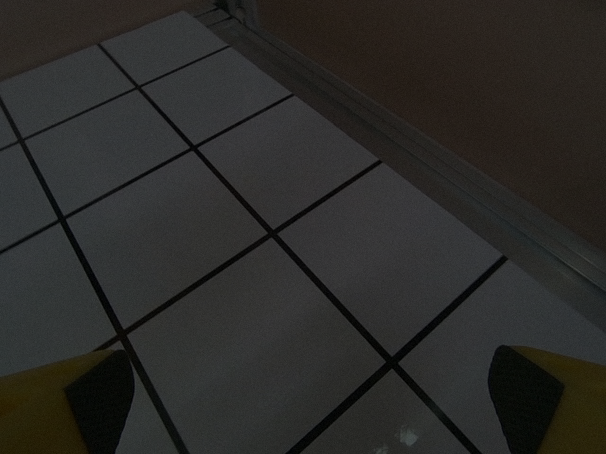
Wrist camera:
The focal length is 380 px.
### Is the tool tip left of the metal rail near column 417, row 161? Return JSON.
{"estimate": true}

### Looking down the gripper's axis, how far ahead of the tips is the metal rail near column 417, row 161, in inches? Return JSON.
{"estimate_in": 7.3}

